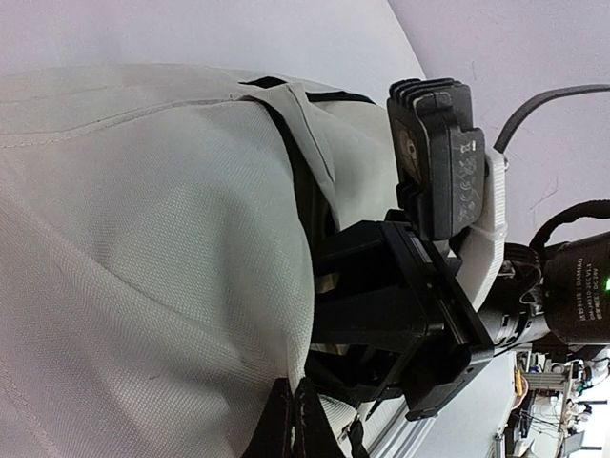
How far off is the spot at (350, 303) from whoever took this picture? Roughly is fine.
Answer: about 5 in
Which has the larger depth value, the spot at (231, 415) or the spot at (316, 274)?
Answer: the spot at (316, 274)
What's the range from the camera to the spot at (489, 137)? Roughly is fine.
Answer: about 25 in
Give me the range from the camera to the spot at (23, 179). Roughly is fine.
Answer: about 5 in
